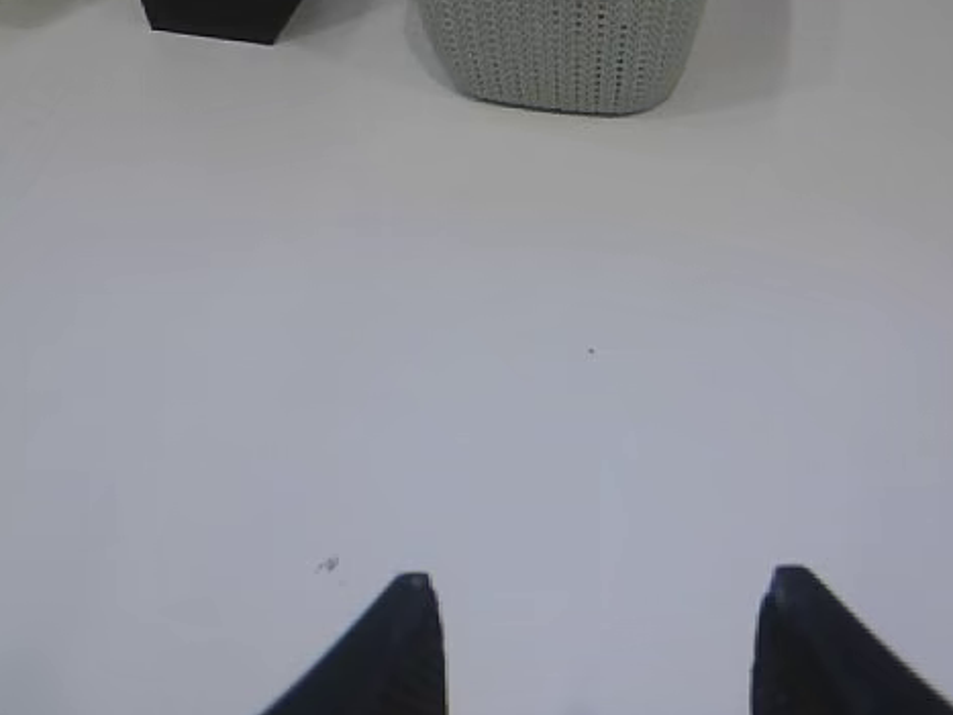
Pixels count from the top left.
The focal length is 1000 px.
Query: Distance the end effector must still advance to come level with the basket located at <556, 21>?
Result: About 0.404 m
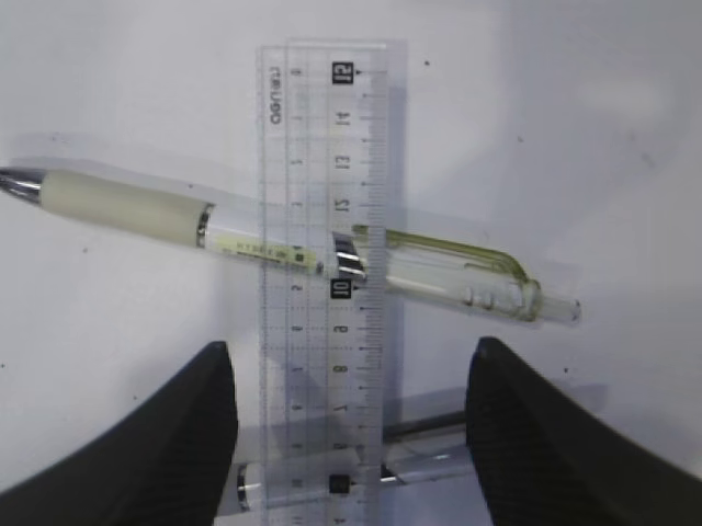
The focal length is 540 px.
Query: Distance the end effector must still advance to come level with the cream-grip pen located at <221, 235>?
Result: About 0.021 m
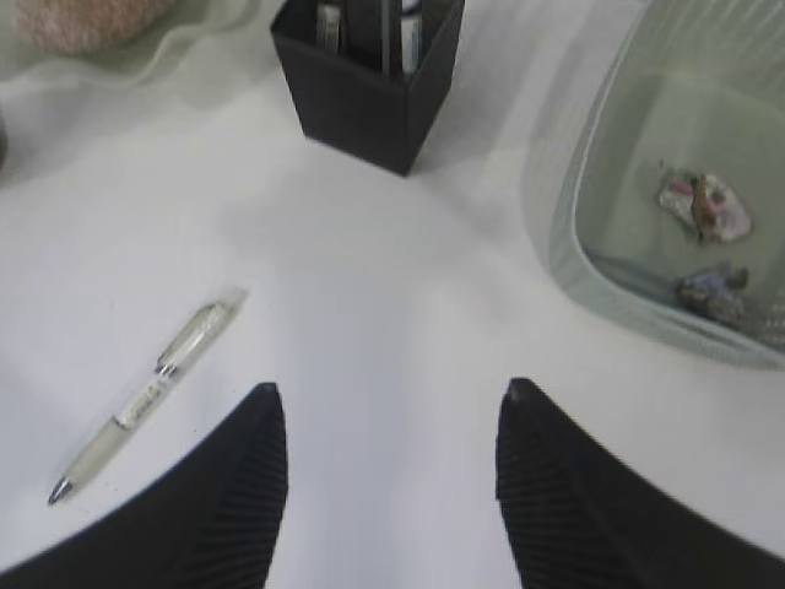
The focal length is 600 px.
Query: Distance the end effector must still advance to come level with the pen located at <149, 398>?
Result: About 0.177 m
